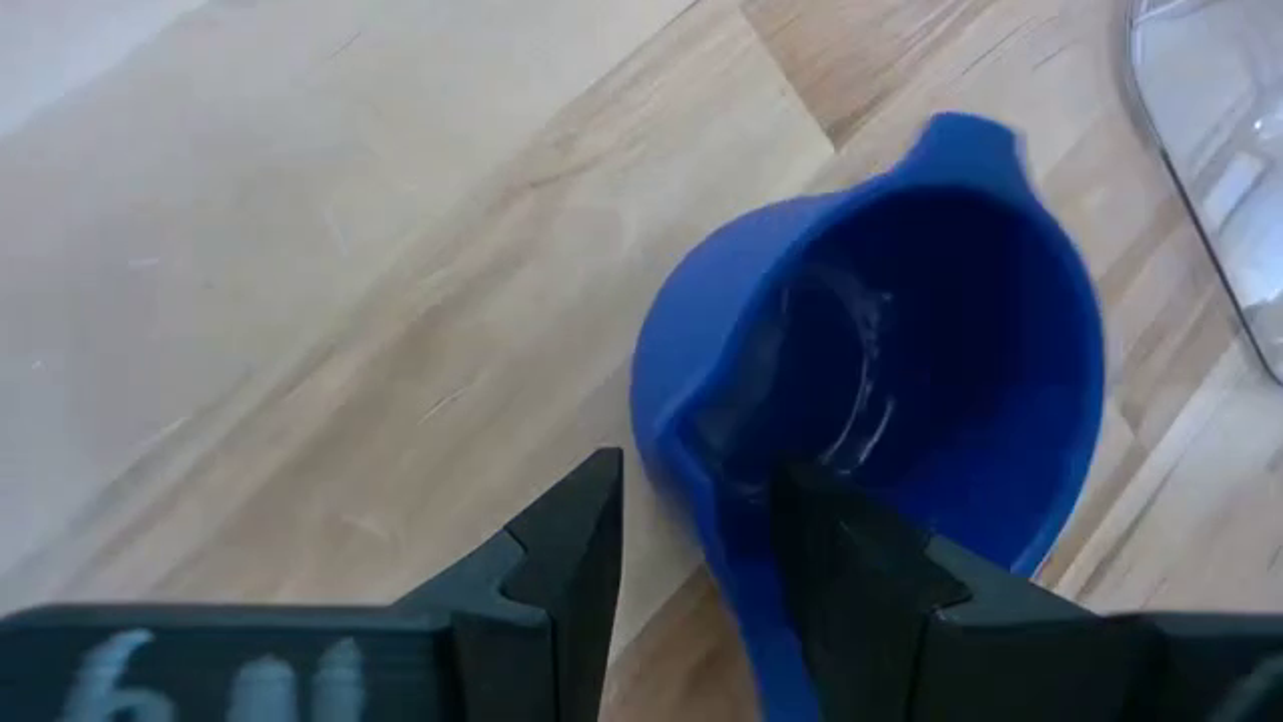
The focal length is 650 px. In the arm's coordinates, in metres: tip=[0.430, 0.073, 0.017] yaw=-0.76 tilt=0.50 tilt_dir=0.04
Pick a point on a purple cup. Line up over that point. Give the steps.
Purple cup: pixel (881, 402)
Spot straight below the gripper: (650, 459)
Offset right in the picture ~ 0.049 m
Offset up in the picture ~ 0.011 m
Picture right, in the arm's axes = (cos(yaw), sin(yaw)) = (cos(-0.76), sin(-0.76)) = (0.725, -0.689)
Picture up, in the arm's axes = (-sin(yaw), cos(yaw)) = (0.689, 0.725)
Move = offset right * picture right + offset up * picture up = 0.049 * (0.725, -0.689) + 0.011 * (0.689, 0.725) = (0.043, -0.026) m
Target = tip + move = (0.430, 0.073) + (0.043, -0.026) = (0.473, 0.047) m
Distance to move = sqrt(0.043**2 + (-0.026)**2) = 0.050 m
Lined up already (within 0.02 m)? 0.050 >= 0.02, so no
